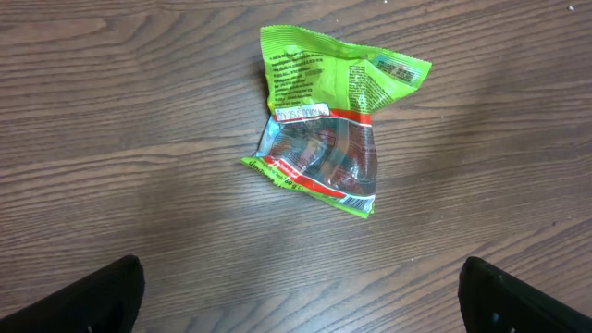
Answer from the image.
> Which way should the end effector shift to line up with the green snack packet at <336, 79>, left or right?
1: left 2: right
2
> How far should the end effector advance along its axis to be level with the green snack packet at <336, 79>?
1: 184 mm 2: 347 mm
1
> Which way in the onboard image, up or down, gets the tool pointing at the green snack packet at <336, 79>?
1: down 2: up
2
